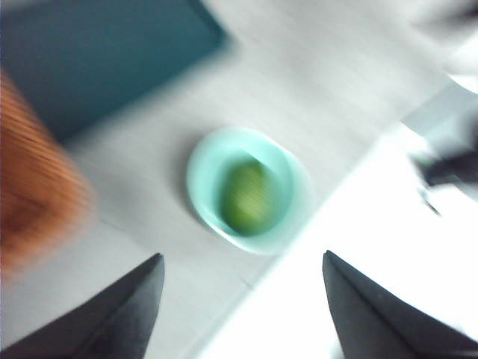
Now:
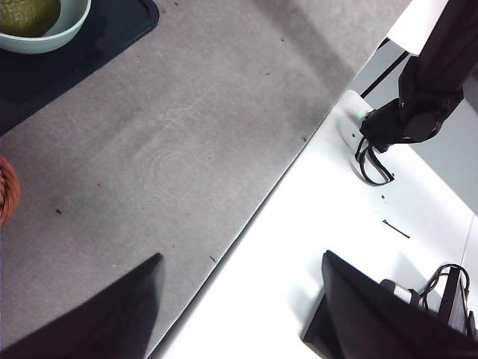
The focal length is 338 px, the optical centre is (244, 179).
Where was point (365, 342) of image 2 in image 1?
on the gripper
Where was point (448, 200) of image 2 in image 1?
out of view
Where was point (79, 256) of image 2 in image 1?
hidden
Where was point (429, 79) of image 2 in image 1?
out of view
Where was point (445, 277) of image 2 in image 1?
out of view
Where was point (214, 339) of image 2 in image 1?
out of view
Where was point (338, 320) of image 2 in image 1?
on the gripper
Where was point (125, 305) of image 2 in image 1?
on the gripper
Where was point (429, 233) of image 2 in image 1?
out of view
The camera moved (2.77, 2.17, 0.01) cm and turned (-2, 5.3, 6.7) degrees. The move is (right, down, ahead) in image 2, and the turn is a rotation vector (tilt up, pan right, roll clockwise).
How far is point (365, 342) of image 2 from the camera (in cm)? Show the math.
In image 1: it moves with the camera, so can't triangulate
Depth: about 8.7 cm
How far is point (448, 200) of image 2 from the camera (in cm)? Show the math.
In image 1: out of view, so can't triangulate
Depth: about 59.8 cm
